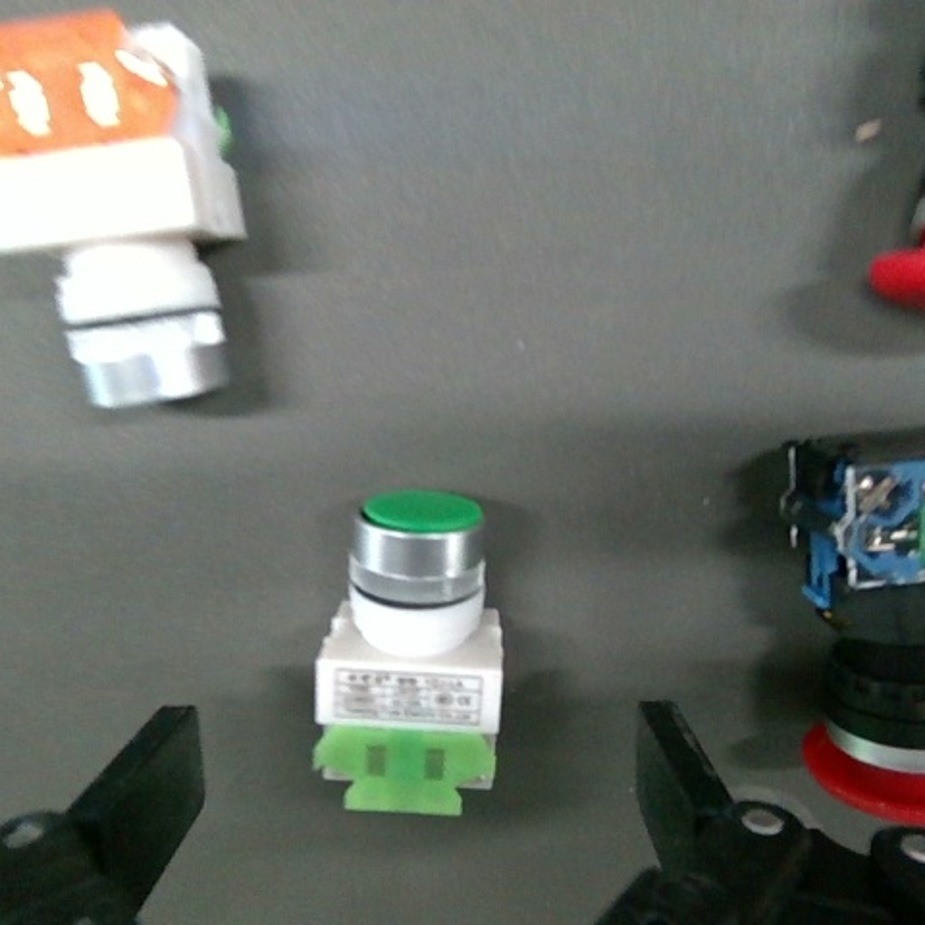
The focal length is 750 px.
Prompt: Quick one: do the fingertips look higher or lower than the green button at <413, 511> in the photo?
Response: lower

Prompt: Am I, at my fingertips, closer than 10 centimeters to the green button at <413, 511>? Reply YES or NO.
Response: YES

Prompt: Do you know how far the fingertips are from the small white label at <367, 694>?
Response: 2.6 centimeters

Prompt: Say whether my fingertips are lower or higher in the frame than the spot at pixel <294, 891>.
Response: higher

